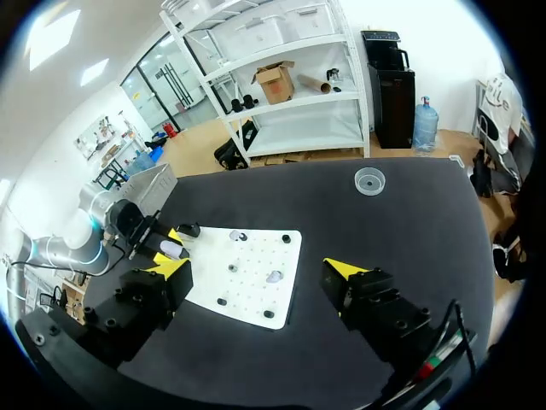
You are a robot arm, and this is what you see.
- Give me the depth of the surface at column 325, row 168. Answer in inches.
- 14.4 in.
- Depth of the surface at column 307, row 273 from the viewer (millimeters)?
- 243 mm.
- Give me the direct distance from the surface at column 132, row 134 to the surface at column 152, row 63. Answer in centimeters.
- 170.6 cm.
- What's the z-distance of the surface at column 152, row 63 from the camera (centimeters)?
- 237.1 cm.
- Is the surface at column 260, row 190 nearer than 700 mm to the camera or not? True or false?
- True.
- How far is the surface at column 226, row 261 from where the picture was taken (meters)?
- 0.300 m.
